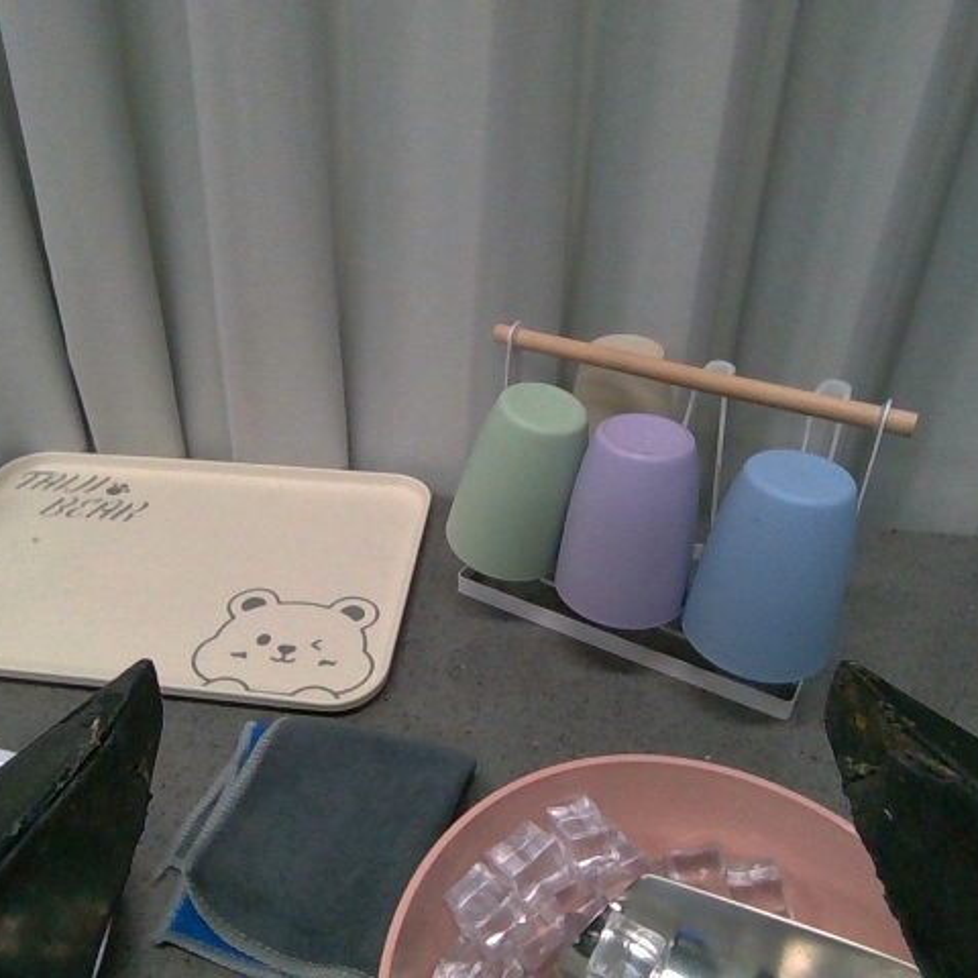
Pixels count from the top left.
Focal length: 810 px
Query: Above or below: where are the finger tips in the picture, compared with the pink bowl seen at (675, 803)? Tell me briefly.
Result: The finger tips appear above the pink bowl seen at (675, 803) in the picture.
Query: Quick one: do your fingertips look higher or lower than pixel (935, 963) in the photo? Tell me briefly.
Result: In the photo, the fingertips appear higher than pixel (935, 963).
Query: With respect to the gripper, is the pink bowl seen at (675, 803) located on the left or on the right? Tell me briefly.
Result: Right, that's it.
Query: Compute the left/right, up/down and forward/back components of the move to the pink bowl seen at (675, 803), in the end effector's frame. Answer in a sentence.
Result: The gripper should go 9.8 cm right, 19.9 cm down and 14.5 cm forward.
